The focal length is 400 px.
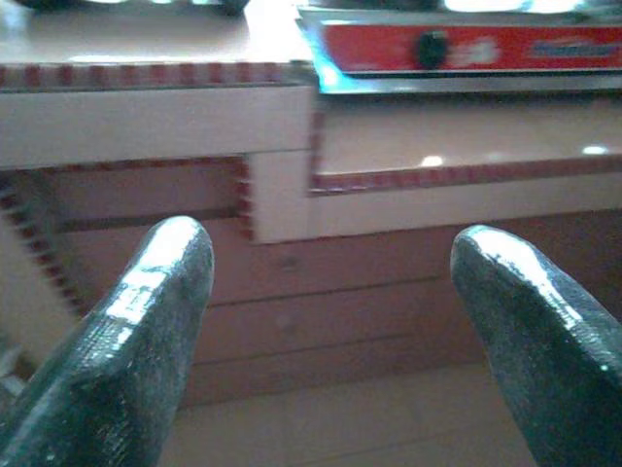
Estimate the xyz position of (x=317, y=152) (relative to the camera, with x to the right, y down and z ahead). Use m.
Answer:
(0.002, -0.066, 0.330)

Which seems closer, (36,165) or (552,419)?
(552,419)

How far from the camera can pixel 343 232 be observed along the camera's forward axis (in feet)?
1.285

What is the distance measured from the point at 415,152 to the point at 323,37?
150 mm

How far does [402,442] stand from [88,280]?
0.676 m

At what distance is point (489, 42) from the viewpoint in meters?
0.425

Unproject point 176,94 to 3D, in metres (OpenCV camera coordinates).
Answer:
(-0.094, -0.093, 0.266)

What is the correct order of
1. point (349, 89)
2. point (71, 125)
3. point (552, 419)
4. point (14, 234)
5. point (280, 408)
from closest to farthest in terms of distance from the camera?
1. point (552, 419)
2. point (71, 125)
3. point (14, 234)
4. point (349, 89)
5. point (280, 408)

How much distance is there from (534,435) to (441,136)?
381mm

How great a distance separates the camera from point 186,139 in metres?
0.291

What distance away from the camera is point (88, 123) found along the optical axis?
10.56 inches

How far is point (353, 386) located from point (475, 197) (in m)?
0.606

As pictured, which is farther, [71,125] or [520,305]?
[71,125]

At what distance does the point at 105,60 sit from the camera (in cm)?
26.2

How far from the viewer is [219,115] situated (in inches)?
11.15

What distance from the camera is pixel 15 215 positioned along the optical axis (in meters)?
0.344

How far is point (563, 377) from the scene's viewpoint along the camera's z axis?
0.063m

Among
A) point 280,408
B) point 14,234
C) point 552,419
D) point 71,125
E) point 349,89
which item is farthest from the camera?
point 280,408

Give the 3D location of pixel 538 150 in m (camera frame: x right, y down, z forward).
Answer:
(0.232, -0.084, 0.406)

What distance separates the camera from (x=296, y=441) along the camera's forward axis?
80.0cm

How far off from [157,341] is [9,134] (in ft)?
0.917
